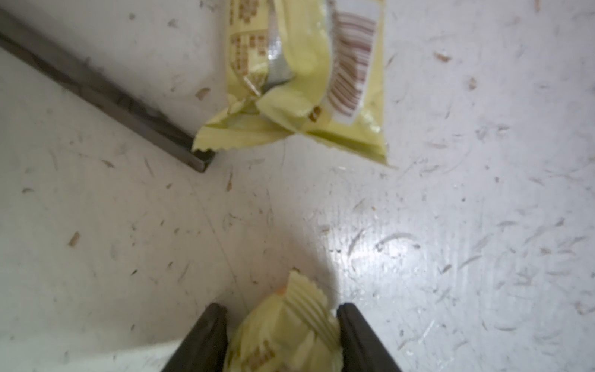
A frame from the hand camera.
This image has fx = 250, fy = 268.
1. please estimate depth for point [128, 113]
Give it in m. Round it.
0.07
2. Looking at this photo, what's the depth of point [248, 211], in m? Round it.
0.09
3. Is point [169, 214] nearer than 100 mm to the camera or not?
Yep.
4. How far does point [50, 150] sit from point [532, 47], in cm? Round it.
17
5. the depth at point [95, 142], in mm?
74
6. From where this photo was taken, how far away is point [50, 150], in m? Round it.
0.07
